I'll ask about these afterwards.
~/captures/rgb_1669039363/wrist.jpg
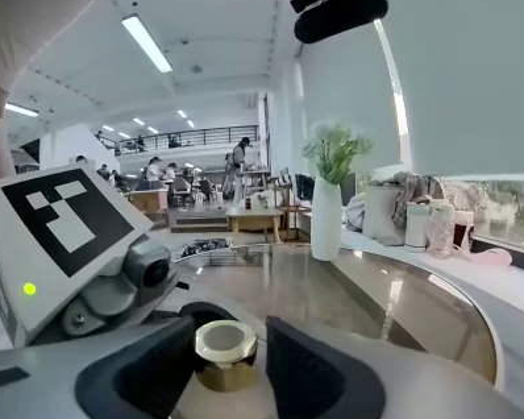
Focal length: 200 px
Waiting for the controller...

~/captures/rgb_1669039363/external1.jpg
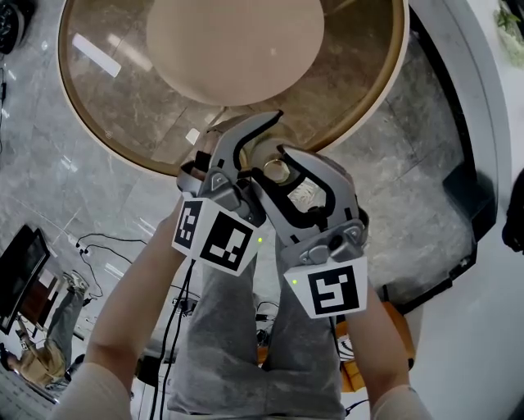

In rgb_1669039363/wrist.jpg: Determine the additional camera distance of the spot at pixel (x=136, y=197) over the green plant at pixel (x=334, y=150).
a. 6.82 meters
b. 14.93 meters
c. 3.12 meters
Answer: c. 3.12 meters
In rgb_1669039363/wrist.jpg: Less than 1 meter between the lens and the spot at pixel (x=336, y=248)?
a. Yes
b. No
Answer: a. Yes
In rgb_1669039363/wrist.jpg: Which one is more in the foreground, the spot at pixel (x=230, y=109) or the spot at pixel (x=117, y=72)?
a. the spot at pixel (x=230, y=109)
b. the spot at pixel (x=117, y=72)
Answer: b. the spot at pixel (x=117, y=72)
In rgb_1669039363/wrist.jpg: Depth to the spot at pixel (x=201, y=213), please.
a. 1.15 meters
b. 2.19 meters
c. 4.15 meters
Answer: c. 4.15 meters
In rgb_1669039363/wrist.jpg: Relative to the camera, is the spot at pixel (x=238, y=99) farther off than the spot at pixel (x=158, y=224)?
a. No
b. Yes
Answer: b. Yes
